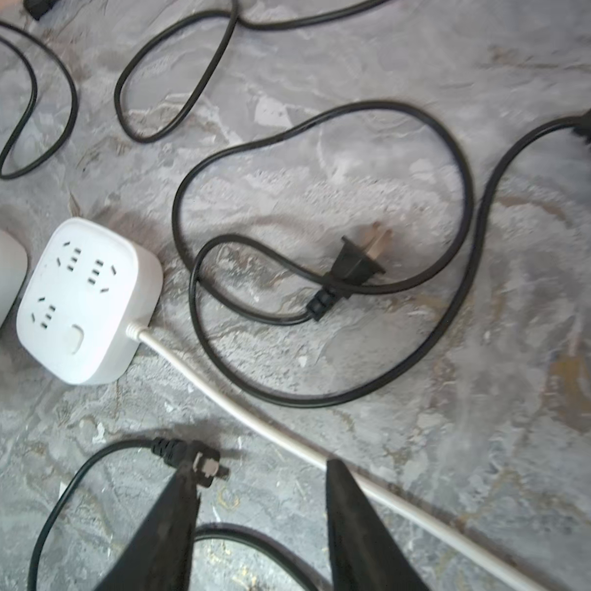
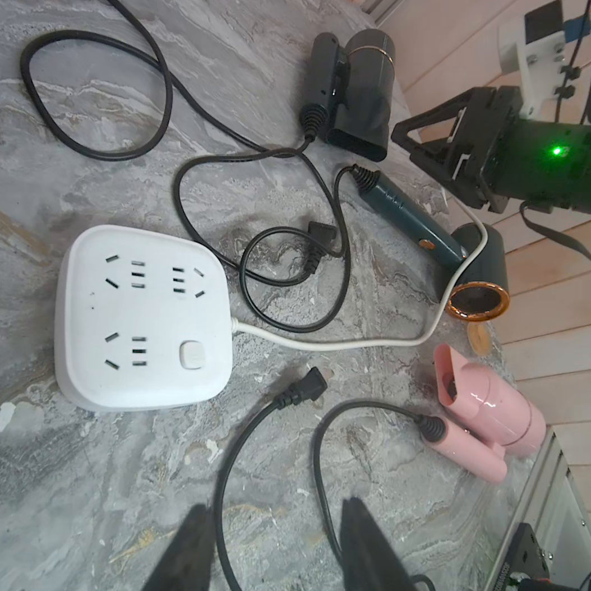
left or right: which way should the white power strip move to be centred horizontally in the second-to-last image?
right
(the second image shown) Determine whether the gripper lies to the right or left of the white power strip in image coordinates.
right
